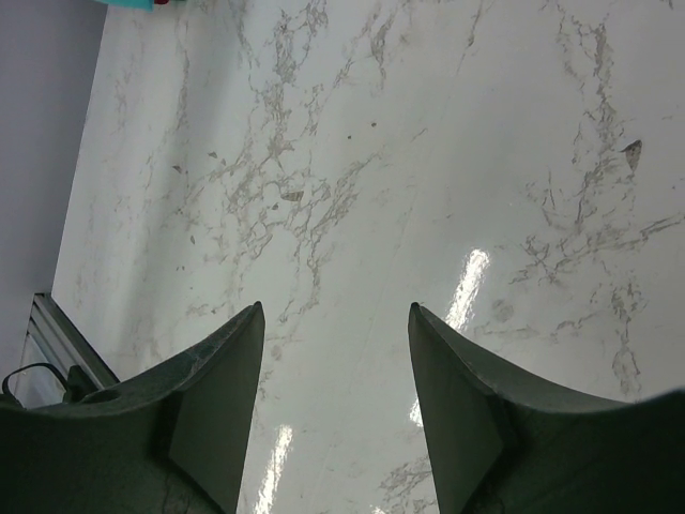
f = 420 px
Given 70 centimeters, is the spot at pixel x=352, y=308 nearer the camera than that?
Yes
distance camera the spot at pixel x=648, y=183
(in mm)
Maybe 207 millimeters.
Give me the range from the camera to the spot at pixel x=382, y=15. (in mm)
The spot at pixel x=382, y=15 sits about 309 millimeters away.
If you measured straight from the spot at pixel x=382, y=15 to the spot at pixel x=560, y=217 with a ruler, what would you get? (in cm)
Around 19.9 centimeters, point to point.
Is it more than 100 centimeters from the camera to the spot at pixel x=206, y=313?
No
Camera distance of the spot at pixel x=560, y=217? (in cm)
Roughly 23.1 centimeters from the viewpoint.
